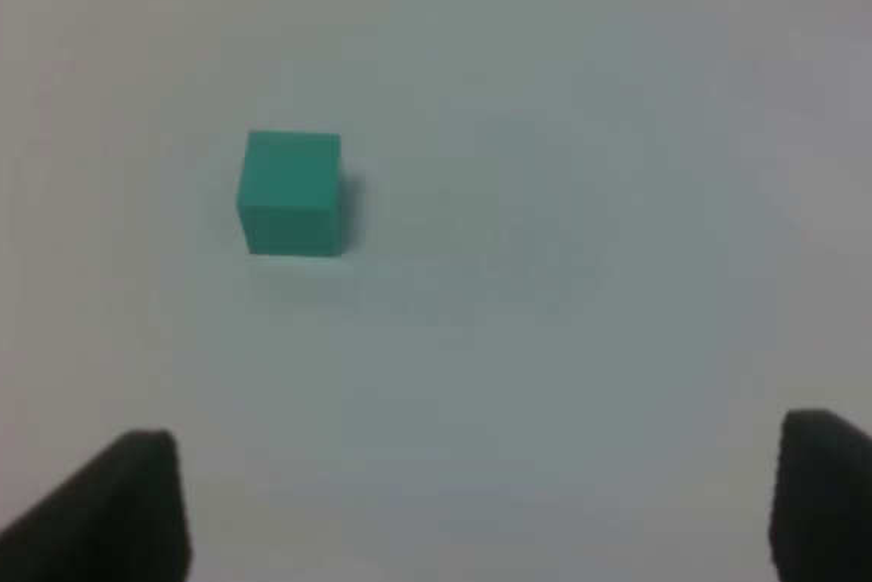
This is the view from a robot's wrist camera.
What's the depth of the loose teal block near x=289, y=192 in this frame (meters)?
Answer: Roughly 0.377 m.
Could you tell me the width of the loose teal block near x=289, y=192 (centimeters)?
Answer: About 4.2 cm across.
